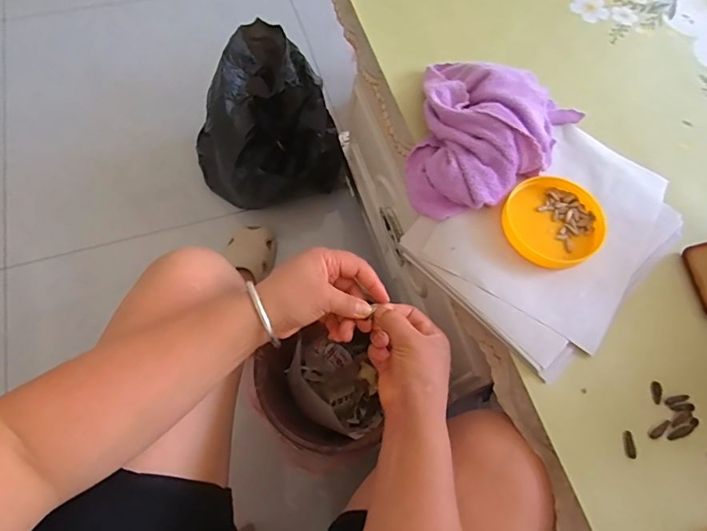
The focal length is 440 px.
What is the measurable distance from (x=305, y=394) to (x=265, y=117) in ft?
1.861

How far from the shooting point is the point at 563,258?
44.1 centimetres

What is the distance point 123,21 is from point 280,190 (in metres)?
0.878

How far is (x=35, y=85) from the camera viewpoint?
1.245 m

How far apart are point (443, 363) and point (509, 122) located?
0.247m

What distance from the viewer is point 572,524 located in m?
0.385

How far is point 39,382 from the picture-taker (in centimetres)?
33.5

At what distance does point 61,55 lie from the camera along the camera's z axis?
1.272 m

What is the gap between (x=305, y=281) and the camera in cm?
40.1

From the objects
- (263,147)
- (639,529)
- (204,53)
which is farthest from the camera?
(204,53)

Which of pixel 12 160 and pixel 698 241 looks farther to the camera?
pixel 12 160

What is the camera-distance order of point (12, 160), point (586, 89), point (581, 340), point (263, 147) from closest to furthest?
point (581, 340) < point (586, 89) < point (263, 147) < point (12, 160)

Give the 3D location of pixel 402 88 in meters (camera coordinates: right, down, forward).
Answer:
(0.061, -0.218, 0.548)

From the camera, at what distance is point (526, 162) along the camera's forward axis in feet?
1.513

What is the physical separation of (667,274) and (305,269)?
367mm

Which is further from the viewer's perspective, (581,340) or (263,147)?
(263,147)

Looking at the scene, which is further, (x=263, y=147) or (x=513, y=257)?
(x=263, y=147)

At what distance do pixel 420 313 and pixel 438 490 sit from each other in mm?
161

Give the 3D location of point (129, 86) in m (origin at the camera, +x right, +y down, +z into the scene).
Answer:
(-0.702, -0.560, 1.393)

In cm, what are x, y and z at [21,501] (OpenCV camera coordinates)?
(-22.4, 15.9, 30.0)

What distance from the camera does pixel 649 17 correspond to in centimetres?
62.1

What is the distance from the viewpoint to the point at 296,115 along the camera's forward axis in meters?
0.907

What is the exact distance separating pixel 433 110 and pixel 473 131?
5.2 centimetres
